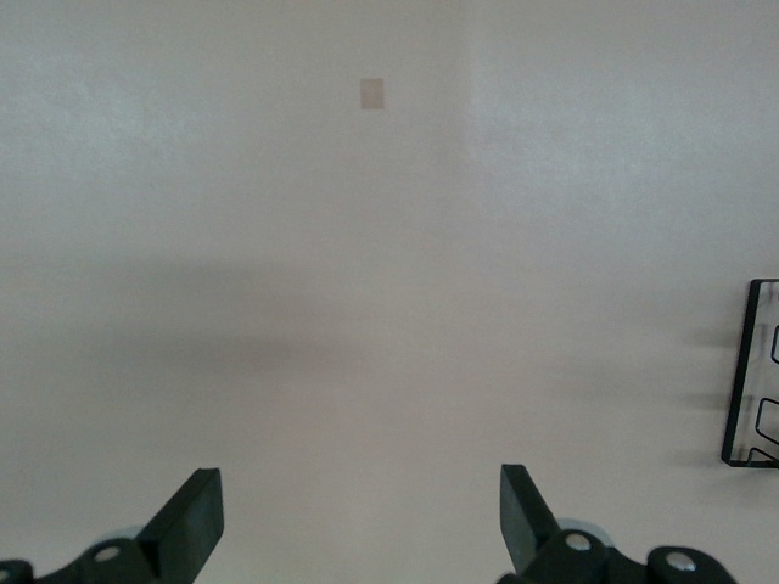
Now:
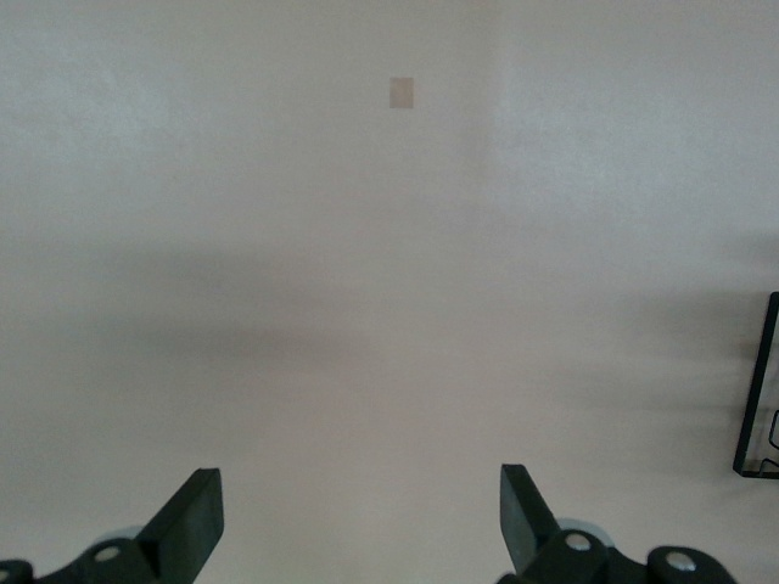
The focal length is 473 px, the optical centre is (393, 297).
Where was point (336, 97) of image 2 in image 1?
[308, 101]
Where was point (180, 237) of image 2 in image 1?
[159, 245]
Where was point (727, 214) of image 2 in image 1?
[703, 203]
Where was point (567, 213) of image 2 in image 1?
[543, 207]
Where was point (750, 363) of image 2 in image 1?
[732, 351]
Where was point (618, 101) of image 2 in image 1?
[589, 94]
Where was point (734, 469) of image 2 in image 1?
[722, 458]
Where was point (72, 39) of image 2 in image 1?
[45, 52]
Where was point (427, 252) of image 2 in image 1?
[405, 251]
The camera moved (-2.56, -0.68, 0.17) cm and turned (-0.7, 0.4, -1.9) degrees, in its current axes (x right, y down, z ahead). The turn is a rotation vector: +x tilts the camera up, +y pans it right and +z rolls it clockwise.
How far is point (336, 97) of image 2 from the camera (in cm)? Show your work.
Same point in image 1: (308, 101)
Lens distortion: small
Corrected for the turn = (308, 101) rotated by (0.7, -0.4, 1.9) degrees = (311, 91)
Disparity in x = 311 - 336 = -25 px
Pixels from centre = 311 - 393 = -82 px
Depth = (focal length * move right - pixels from centre * move ahead) / disparity = (473 * (-2.56) - (-82) * 0.17) / (-25) = (-1210.88 - (-13.94)) / (-25) = -1196.94 / (-25) = 47.9 cm
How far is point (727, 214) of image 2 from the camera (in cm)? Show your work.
Same point in image 1: (703, 203)
Lens distortion: small
Corrected for the turn = (703, 203) rotated by (0.7, -0.4, 1.9) degrees = (702, 208)
Disparity in x = 702 - 727 = -25 px
Pixels from centre = 702 - 393 = 309 px
Depth = (focal length * move right - pixels from centre * move ahead) / disparity = (473 * (-2.56) - 309 * 0.17) / (-25) = (-1210.88 - 52.53) / (-25) = -1263.41 / (-25) = 50.5 cm
